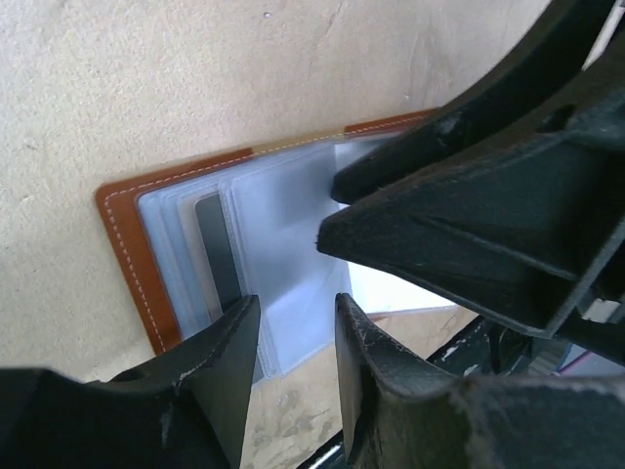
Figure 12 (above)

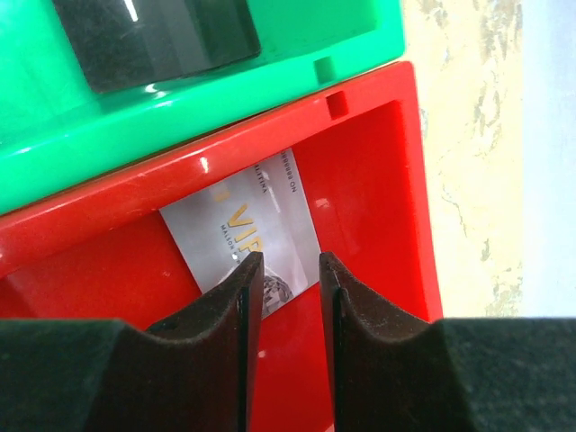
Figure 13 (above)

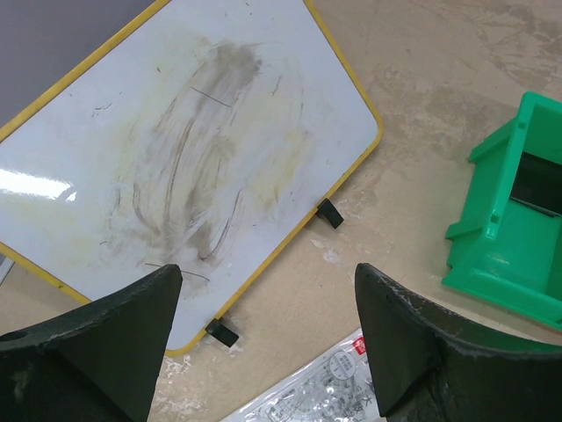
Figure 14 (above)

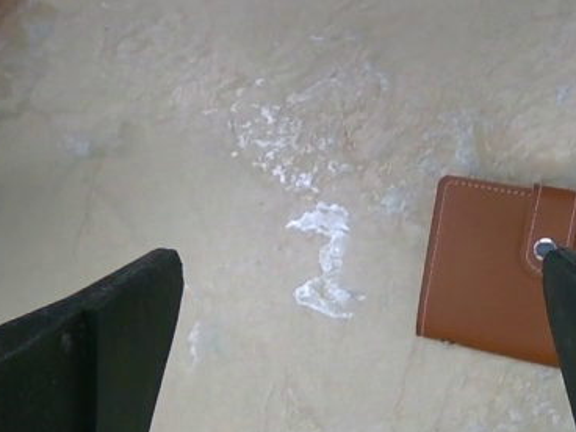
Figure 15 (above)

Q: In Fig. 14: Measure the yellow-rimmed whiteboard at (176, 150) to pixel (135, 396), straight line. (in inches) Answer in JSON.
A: {"estimate_in": 7.7}
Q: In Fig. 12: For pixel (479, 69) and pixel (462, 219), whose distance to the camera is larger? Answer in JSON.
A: {"estimate": "pixel (479, 69)"}
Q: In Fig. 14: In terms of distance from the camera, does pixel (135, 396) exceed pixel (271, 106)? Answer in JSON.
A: {"estimate": false}
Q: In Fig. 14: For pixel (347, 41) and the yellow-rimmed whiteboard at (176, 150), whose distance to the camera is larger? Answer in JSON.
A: {"estimate": "pixel (347, 41)"}
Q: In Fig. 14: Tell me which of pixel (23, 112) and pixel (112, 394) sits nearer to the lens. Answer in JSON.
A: {"estimate": "pixel (112, 394)"}
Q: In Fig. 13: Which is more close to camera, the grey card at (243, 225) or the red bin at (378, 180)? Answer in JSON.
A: {"estimate": "red bin"}
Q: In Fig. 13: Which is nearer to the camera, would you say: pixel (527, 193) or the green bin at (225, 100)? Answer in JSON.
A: {"estimate": "green bin at (225, 100)"}
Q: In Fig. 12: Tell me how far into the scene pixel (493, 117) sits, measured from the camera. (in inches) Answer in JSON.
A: {"estimate_in": 5.4}
